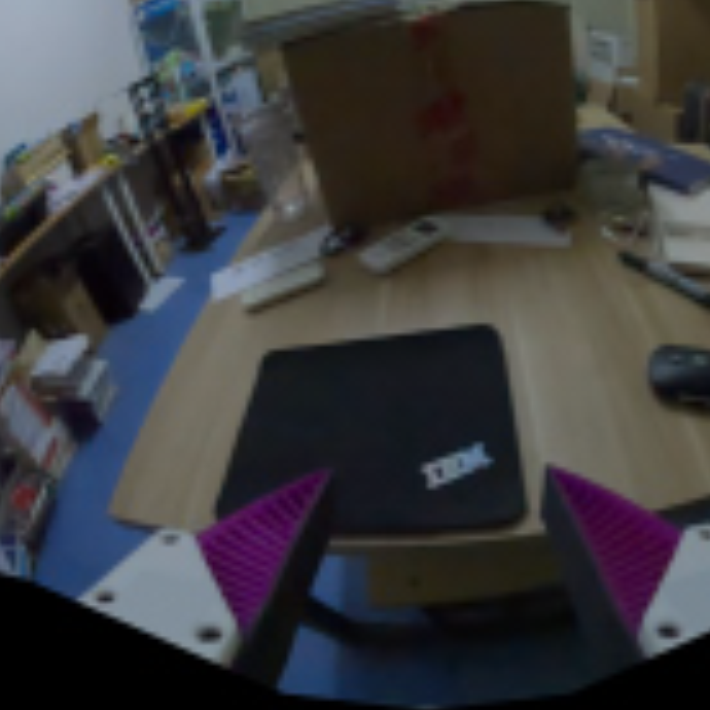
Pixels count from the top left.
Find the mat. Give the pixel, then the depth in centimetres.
(383, 429), 38.9 cm
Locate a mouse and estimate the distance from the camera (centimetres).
(697, 378), 29.3 cm
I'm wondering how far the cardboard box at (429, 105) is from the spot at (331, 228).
around 25.6 cm
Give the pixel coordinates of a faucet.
not in the image
